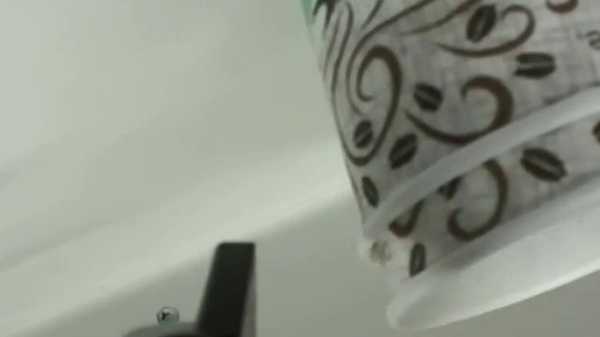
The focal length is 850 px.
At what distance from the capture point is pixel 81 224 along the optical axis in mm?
418

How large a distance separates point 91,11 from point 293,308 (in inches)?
10.00

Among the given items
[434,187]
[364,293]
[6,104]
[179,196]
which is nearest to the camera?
[434,187]

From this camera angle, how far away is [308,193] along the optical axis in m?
0.477

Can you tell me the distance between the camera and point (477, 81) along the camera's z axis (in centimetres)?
16.3

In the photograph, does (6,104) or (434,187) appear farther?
(6,104)

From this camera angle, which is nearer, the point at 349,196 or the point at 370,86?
the point at 370,86

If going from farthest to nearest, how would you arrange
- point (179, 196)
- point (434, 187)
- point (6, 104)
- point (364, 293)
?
point (364, 293) > point (179, 196) > point (6, 104) > point (434, 187)

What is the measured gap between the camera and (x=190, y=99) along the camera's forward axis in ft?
1.123

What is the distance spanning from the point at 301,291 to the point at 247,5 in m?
0.224

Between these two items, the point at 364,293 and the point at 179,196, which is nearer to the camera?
the point at 179,196

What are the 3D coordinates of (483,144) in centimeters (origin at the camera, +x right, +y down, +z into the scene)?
(3.4, -0.4, 15.6)

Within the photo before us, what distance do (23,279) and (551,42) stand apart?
359 mm

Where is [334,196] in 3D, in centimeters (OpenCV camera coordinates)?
(2.0, 1.6, 48.5)

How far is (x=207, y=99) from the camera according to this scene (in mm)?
347

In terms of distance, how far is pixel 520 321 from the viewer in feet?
1.466

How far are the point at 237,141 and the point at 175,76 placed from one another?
78 mm

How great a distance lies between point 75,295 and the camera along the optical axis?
0.492 metres

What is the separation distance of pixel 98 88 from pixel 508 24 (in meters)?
0.184

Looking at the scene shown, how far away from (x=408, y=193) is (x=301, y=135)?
25.1cm

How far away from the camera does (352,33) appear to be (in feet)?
0.607

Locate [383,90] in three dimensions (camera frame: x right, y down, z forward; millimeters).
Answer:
(17, -16, 176)

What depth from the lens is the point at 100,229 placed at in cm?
42.9
